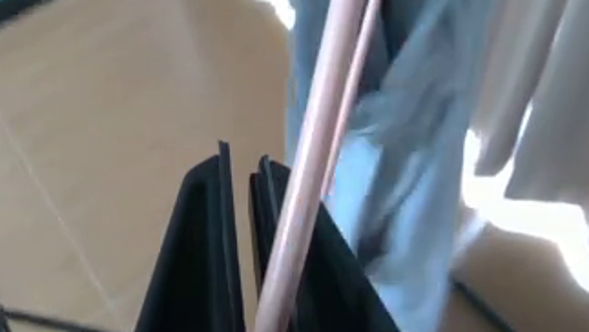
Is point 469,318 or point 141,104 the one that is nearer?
point 469,318

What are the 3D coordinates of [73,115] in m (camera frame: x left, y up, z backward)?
(0.588, 0.136, -1.539)

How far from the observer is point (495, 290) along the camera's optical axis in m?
1.133

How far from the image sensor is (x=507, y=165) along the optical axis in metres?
1.175

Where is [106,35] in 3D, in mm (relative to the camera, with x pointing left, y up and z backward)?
(545, 380, -1698)

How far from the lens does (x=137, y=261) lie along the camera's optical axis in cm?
125.8

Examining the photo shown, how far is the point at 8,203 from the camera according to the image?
54.75 inches

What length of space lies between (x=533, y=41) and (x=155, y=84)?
3.081 ft

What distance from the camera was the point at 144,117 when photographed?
1.501 m

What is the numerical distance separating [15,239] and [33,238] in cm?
4.8

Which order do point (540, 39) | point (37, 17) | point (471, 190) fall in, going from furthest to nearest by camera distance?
point (37, 17), point (471, 190), point (540, 39)

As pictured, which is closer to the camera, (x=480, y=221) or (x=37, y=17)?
(x=480, y=221)

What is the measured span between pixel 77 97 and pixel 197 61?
34.3 centimetres

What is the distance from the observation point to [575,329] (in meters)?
1.081

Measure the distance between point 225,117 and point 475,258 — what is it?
0.654 m

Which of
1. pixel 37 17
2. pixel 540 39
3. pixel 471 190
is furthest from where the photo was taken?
pixel 37 17

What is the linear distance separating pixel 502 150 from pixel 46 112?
112.7 centimetres

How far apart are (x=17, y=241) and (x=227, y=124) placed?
1.886 feet

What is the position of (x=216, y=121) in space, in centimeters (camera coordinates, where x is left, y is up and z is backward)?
(19.5, 10.9, -146.5)

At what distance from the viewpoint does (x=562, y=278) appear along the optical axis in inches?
44.48

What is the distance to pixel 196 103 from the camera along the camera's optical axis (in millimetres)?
1508

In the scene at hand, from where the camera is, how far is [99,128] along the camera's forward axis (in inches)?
59.06
